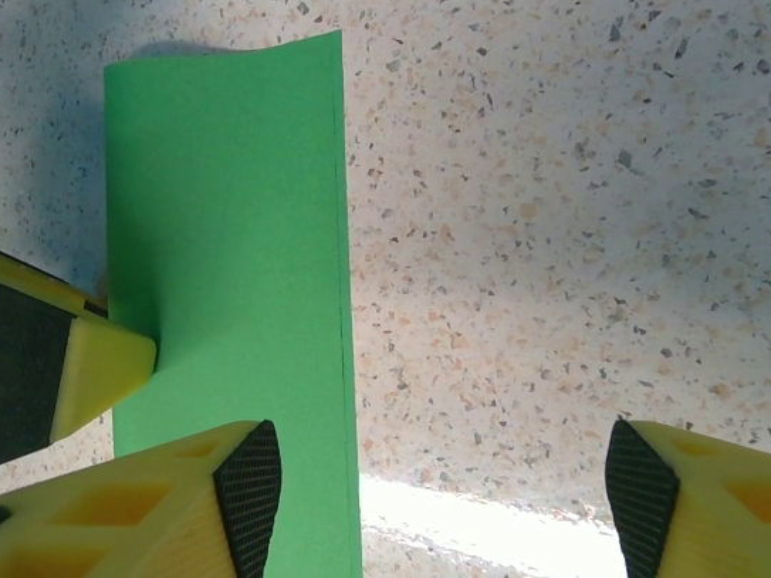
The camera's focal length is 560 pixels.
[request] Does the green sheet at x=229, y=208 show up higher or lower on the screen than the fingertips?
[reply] Higher
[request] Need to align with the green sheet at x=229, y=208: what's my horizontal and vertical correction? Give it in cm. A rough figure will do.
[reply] 7 centimeters to the left, then 0 centimeters up
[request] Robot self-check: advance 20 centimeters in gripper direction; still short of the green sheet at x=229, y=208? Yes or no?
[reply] No
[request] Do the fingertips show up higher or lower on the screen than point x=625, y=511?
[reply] Higher
